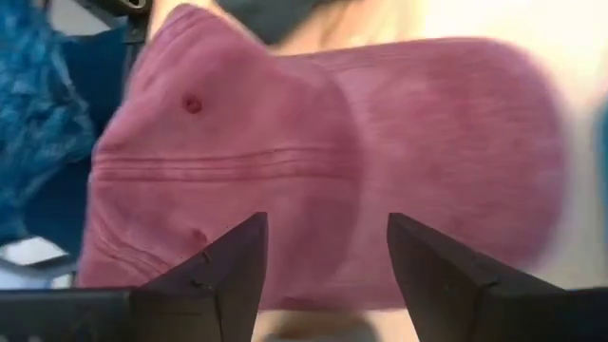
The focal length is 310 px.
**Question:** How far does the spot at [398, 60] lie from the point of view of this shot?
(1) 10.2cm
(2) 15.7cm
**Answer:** 2

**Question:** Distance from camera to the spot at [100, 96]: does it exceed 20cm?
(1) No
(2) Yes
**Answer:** 2

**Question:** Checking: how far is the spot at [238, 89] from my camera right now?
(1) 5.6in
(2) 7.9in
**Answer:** 1

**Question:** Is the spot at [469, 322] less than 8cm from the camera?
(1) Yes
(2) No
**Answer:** 1

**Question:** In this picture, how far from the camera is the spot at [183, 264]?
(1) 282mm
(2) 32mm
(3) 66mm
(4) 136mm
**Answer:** 3

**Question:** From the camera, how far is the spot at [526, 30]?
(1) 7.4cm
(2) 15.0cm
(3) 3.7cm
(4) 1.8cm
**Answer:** 2

